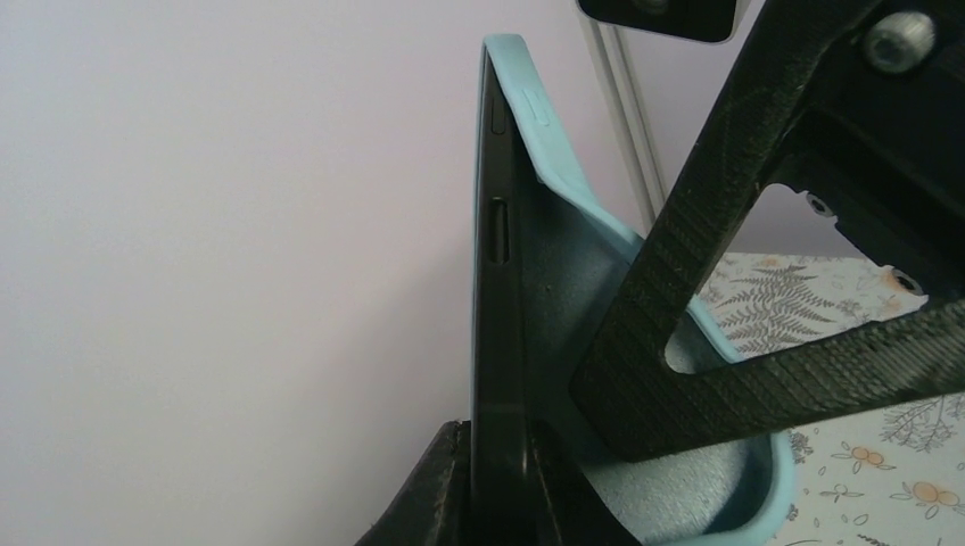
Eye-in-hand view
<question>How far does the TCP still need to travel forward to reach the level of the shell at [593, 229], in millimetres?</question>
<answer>15 mm</answer>
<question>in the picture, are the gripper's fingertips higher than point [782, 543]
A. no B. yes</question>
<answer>B</answer>
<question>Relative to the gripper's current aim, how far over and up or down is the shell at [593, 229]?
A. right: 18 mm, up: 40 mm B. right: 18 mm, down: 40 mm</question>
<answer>A</answer>
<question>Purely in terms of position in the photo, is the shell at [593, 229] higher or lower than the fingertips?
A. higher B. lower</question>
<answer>A</answer>
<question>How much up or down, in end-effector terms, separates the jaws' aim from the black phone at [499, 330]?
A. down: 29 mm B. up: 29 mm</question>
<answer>B</answer>
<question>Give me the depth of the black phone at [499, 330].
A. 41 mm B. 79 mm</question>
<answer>B</answer>
